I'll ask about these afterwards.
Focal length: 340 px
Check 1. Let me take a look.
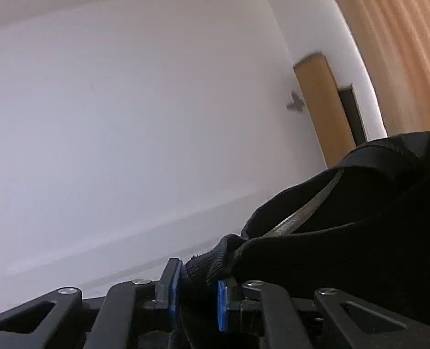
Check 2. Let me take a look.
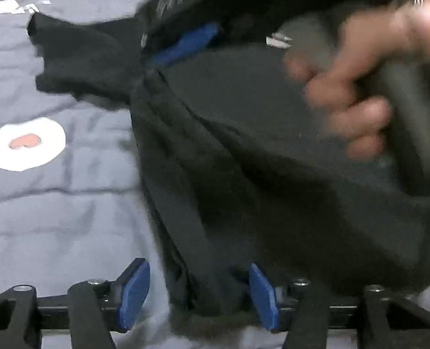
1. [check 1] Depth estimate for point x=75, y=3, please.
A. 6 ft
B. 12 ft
A
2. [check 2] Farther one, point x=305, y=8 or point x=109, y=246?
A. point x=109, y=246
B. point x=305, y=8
A
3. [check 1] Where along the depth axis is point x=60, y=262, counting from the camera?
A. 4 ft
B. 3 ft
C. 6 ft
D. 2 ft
C
